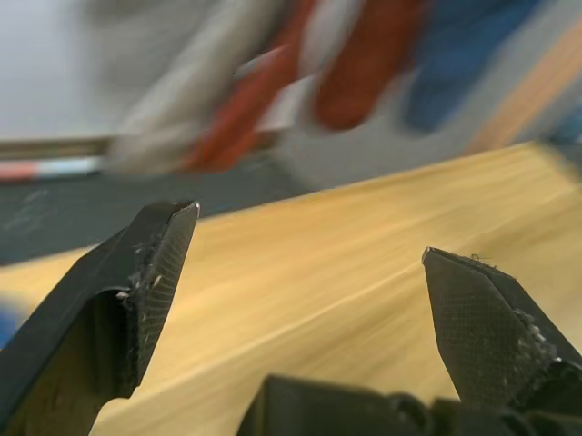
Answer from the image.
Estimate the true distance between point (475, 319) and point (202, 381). About 17.4 centimeters.
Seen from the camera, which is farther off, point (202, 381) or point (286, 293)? Point (286, 293).
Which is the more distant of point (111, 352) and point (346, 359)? Point (346, 359).
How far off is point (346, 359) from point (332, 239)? About 10.1 centimeters.
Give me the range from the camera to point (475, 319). About 7.8 centimeters.
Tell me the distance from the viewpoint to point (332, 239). About 29.7 centimeters.
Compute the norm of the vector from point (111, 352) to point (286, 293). About 19.6 centimeters.
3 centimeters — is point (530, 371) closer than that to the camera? No.
